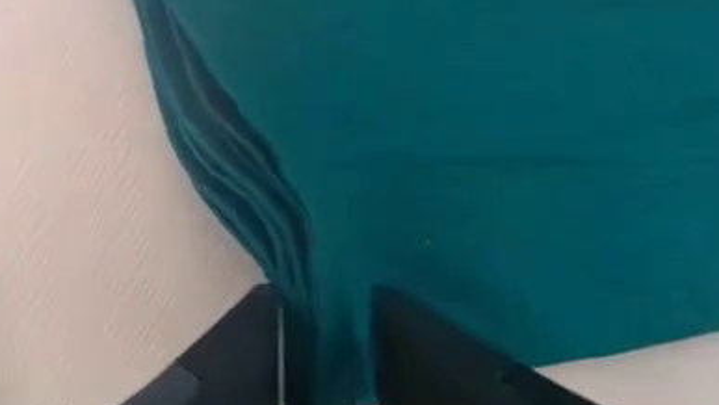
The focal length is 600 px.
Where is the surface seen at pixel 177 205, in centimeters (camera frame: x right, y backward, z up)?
(-4.2, -13.2, -0.1)

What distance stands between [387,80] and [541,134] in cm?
3.4

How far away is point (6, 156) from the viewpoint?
127 millimetres

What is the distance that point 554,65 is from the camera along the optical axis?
0.439 ft

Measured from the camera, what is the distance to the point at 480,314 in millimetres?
130

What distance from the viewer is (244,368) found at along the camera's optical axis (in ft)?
0.234

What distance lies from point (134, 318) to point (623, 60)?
119mm

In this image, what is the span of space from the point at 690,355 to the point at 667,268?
20mm

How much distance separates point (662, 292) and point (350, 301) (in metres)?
0.067

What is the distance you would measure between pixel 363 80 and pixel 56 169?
7.2cm

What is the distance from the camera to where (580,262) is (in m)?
0.135

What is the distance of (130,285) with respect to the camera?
12.9 centimetres

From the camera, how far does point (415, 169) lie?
0.419 feet

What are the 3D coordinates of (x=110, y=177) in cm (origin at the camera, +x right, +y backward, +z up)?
(-5.7, -13.0, 0.6)

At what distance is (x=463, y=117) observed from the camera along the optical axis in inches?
5.13

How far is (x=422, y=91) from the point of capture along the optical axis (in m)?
0.129

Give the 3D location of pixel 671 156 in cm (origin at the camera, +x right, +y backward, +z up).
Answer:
(6.5, -13.8, 0.9)

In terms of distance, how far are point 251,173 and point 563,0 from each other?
2.95 inches
